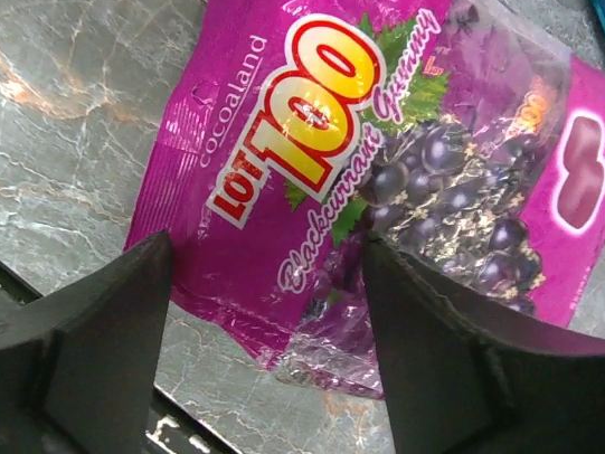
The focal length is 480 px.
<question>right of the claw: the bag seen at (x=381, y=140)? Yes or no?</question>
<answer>yes</answer>
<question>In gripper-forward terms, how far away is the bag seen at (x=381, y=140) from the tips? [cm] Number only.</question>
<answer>1.7</answer>
